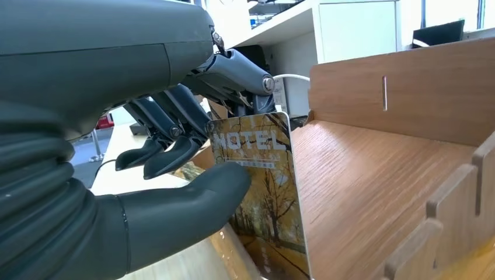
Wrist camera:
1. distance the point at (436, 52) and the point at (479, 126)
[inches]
2.1 inches.
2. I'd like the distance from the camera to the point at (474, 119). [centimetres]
15.2 centimetres.
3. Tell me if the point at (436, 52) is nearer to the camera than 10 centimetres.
No.
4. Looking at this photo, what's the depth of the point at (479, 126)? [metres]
0.150 metres.
